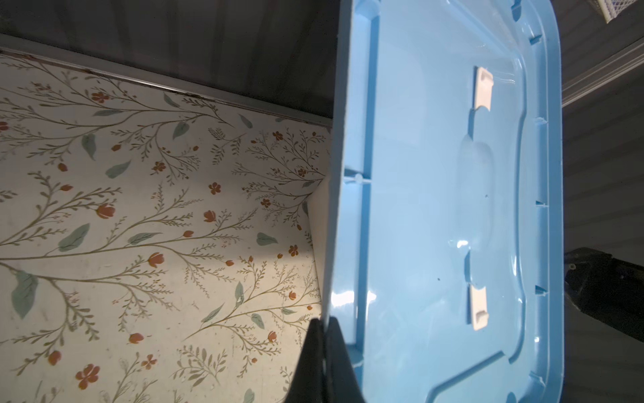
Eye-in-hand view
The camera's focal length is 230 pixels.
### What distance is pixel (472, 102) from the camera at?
The camera is 6.0in from pixel (472, 102).

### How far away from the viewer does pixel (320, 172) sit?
16.8in from the camera.

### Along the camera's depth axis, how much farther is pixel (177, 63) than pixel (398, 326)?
Just about 9.3in.

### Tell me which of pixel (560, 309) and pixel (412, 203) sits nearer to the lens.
That's pixel (412, 203).

